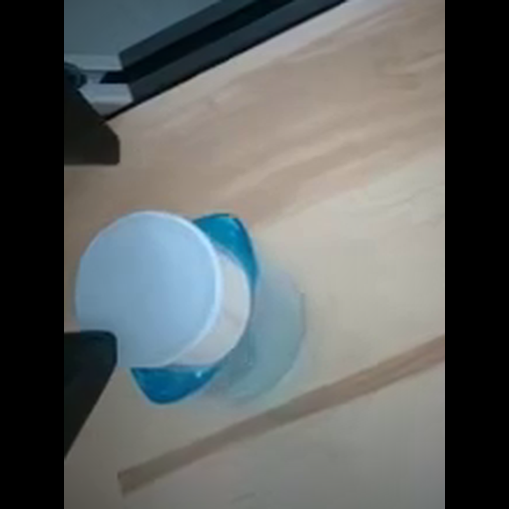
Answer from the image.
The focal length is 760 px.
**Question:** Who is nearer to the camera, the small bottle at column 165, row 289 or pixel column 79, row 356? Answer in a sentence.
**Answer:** Of the small bottle at column 165, row 289 and pixel column 79, row 356, the camera is closer to pixel column 79, row 356.

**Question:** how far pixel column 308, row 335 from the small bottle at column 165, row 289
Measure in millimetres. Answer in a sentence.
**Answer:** The real-world distance between pixel column 308, row 335 and the small bottle at column 165, row 289 is approximately 77 mm.

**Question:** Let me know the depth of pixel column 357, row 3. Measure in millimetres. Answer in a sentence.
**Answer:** Pixel column 357, row 3 sits 212 mm from the camera.

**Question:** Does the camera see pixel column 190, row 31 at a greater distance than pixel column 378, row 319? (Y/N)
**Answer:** Y.

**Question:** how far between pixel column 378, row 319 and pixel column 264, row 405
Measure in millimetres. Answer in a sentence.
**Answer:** From pixel column 378, row 319 to pixel column 264, row 405 it is 35 mm.

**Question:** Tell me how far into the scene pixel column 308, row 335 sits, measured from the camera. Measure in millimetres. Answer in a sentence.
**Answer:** By my estimate, pixel column 308, row 335 is 191 mm from the camera.

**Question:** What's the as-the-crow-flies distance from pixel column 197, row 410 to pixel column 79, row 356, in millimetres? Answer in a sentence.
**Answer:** Pixel column 79, row 356 lies at a distance from pixel column 197, row 410 of about 105 mm.

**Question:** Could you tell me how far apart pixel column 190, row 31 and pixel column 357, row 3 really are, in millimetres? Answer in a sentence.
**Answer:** From pixel column 190, row 31 to pixel column 357, row 3 it is 51 mm.

